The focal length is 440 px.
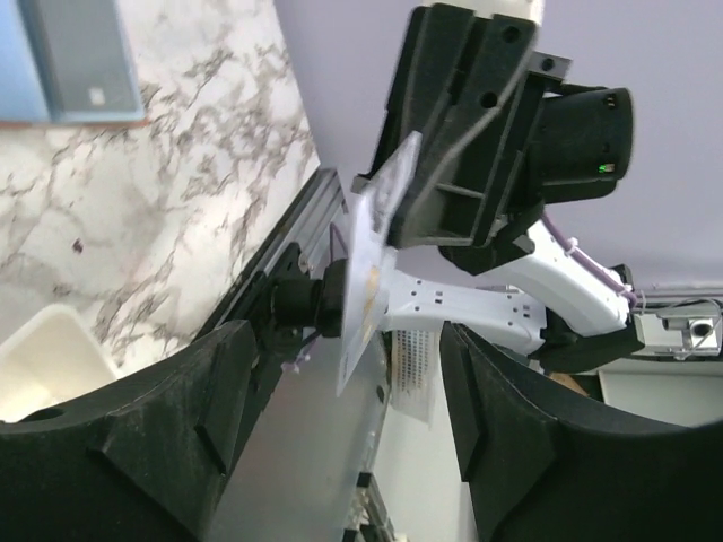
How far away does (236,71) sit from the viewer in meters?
0.51

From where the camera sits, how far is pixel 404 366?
1.09 meters

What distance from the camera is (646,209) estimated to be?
689mm

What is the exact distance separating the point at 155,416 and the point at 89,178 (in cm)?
31.3

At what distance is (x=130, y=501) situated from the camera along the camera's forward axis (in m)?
0.07

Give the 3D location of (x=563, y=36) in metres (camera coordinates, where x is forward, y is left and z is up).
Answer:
(0.566, -0.255, 0.310)

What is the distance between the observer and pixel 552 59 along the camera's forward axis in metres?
0.20

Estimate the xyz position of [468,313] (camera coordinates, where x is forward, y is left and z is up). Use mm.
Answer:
(503, -117, -42)

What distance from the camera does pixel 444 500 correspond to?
7.084 ft

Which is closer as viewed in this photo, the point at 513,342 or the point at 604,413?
the point at 604,413

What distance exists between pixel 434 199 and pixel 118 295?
0.929 ft

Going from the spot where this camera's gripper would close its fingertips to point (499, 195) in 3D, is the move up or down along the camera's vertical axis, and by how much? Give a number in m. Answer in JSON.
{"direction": "up", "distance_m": 0.058}

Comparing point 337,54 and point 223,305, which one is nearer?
point 223,305

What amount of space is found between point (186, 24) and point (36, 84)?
202mm

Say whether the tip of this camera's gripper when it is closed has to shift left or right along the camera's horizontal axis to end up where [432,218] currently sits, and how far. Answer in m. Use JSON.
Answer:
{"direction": "right", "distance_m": 0.035}

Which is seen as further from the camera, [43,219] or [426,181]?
[43,219]

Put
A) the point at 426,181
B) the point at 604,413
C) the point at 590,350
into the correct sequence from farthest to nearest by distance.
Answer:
the point at 590,350 > the point at 426,181 > the point at 604,413

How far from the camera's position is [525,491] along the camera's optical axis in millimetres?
73

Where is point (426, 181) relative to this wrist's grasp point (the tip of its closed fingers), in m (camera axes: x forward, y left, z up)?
(0.009, -0.029, 0.053)

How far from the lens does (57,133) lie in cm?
30.4

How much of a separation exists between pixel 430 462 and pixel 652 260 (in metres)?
1.84

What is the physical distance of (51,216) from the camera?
0.30m

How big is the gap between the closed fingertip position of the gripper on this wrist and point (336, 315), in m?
0.35

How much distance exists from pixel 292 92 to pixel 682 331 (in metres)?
0.77

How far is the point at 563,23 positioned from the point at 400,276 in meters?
0.38

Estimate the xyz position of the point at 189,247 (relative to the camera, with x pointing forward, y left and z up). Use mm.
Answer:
(430, 171, 28)

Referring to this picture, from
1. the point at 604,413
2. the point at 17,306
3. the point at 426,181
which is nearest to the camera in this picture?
the point at 604,413
